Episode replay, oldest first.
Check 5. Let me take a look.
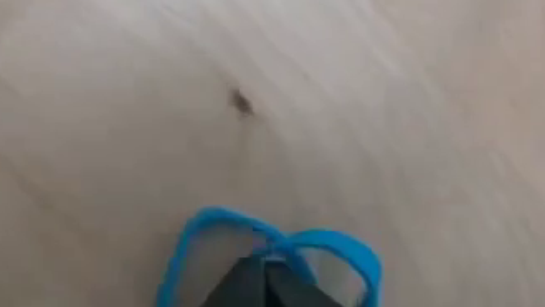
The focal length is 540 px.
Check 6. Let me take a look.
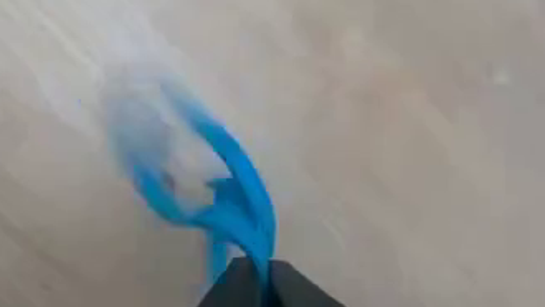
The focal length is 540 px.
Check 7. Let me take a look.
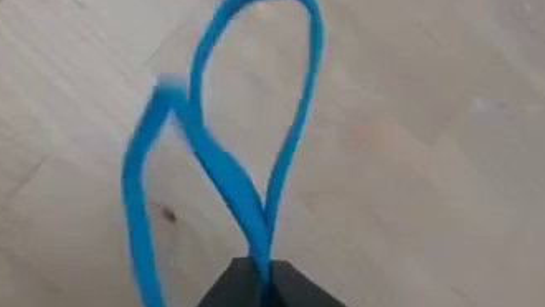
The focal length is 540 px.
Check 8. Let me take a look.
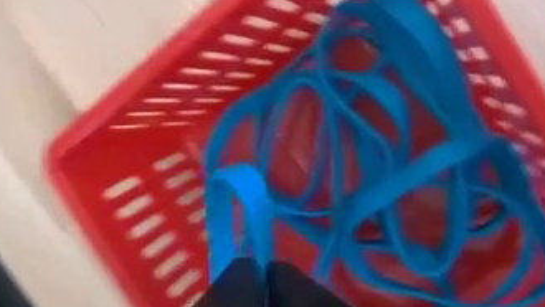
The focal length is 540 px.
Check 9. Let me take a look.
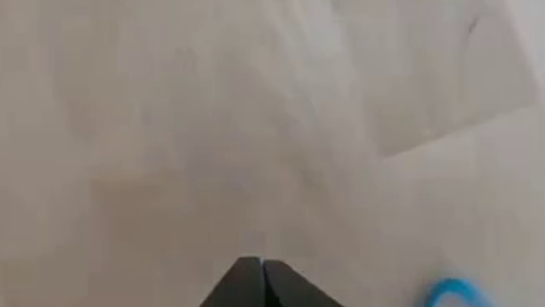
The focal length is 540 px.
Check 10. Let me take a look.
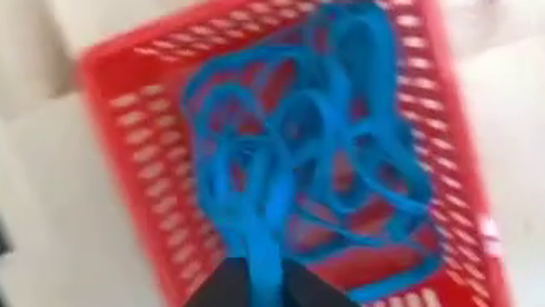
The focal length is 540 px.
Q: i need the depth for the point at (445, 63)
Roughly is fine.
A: It's 17 cm away.
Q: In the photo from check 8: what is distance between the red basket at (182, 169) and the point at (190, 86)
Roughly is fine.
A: They're about 4 cm apart.
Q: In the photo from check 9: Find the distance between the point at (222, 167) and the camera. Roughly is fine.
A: It's about 17 cm away.
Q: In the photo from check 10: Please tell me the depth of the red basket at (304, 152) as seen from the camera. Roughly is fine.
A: 21 cm or so.
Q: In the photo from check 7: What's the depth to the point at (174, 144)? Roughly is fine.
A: 19 cm.
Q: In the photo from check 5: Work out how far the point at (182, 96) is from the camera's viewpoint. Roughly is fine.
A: The point at (182, 96) sits about 11 cm away.
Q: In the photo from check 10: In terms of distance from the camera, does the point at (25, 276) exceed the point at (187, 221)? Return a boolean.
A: true
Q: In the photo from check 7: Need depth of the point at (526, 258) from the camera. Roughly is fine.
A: Its depth is about 21 cm.
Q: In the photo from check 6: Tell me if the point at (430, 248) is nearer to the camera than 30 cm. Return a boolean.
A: true
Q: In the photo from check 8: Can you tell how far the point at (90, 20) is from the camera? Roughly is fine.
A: 19 cm, roughly.
